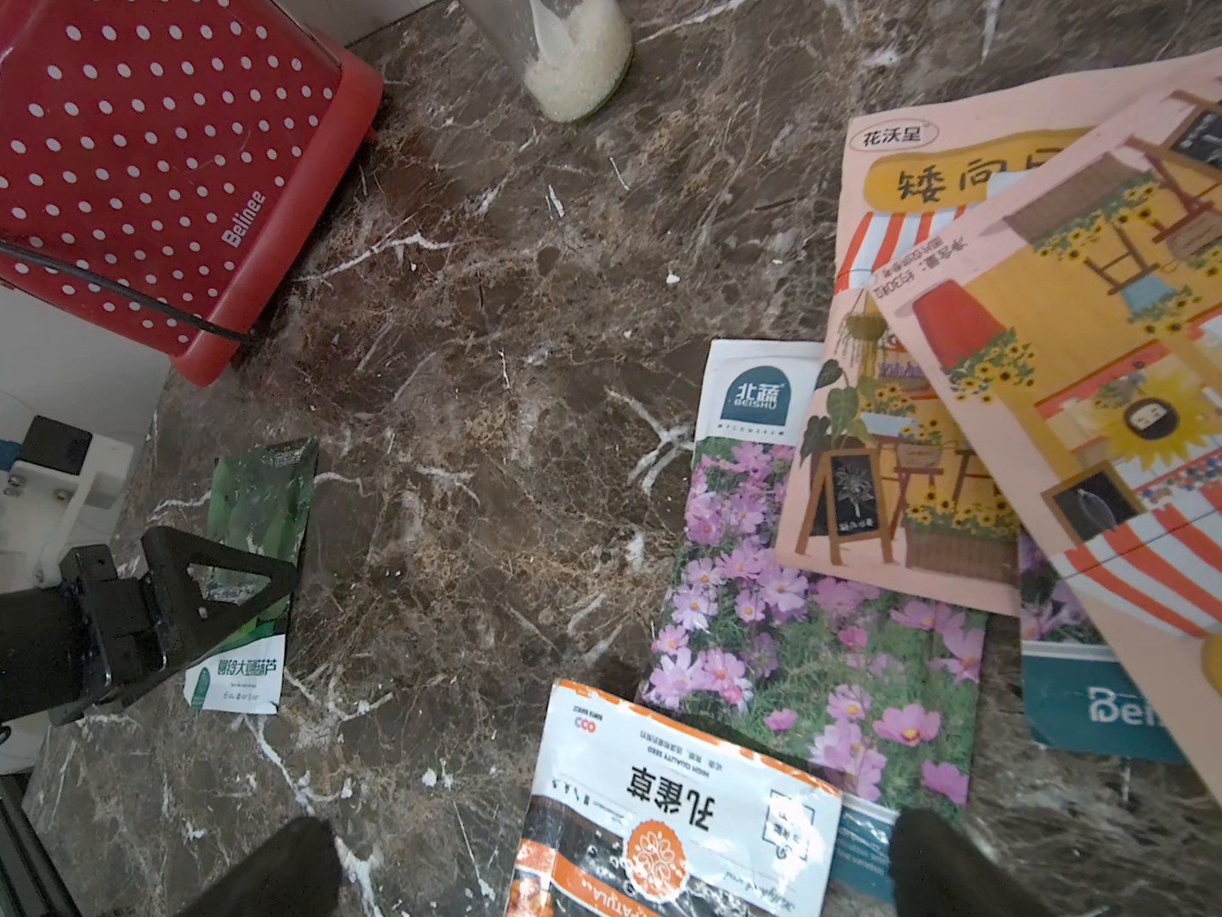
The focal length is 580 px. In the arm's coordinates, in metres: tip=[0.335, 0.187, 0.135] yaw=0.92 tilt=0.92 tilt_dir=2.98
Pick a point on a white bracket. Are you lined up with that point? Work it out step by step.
White bracket: at (105, 472)
Going straight down, the gripper lands at: (794, 784)
Error right in the image ~ -0.341 m
Error up in the image ~ 0.136 m
Image right, in the arm's axes = (cos(yaw), sin(yaw)) = (cos(0.92), sin(0.92)) = (0.606, 0.796)
Image up, in the arm's axes = (-sin(yaw), cos(yaw)) = (-0.796, 0.606)
Move = error right * image right + error up * image up = -0.341 * (0.606, 0.796) + 0.136 * (-0.796, 0.606) = (-0.315, -0.189) m
Target = tip + move = (0.335, 0.187) + (-0.315, -0.189) = (0.020, -0.002) m
Distance to move = sqrt((-0.315)**2 + (-0.189)**2) = 0.367 m
Lined up (within 0.02 m)? 0.367 >= 0.02, so no
